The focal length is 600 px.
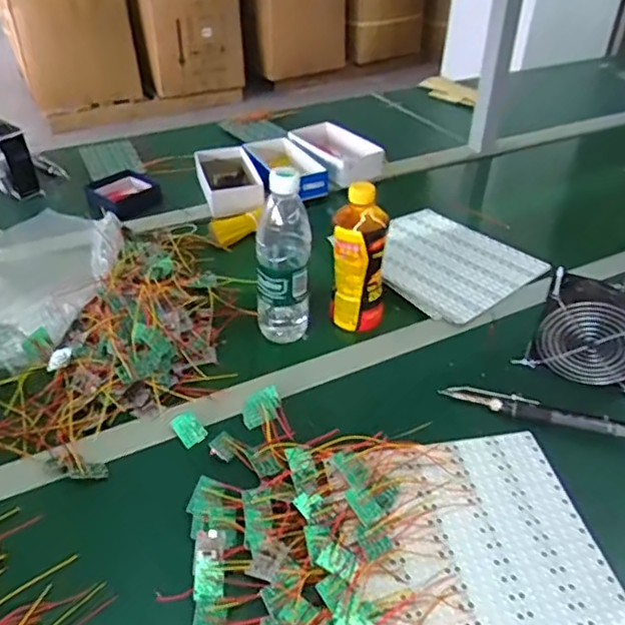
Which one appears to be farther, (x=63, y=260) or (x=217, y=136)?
(x=217, y=136)

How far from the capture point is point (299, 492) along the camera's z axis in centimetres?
56.9

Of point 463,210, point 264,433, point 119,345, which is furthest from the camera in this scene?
point 463,210

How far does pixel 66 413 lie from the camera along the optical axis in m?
0.656

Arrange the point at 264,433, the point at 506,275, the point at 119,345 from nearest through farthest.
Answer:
the point at 264,433 < the point at 119,345 < the point at 506,275

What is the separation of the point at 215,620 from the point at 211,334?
36.8 cm

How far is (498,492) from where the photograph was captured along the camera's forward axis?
595 millimetres

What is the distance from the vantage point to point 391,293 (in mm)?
845

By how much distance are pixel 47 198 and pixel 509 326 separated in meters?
0.825

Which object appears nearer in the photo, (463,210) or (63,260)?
(63,260)

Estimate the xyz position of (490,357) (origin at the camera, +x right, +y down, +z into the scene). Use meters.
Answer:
(0.219, 0.055, 0.733)

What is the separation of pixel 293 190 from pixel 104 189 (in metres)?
0.574

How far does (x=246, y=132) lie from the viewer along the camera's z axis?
1287mm

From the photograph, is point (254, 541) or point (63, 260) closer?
point (254, 541)

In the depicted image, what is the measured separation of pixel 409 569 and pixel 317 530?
88 mm

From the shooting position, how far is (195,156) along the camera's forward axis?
1.098 metres

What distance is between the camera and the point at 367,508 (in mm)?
557

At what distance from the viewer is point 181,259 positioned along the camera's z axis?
2.921ft

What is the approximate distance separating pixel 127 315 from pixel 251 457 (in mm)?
259

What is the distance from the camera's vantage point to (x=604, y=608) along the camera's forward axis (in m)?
0.507

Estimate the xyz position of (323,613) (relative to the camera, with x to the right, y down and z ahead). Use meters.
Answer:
(0.009, 0.244, 0.483)

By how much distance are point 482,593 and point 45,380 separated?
521mm

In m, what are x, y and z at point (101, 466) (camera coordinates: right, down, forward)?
(-0.212, 0.155, 0.599)
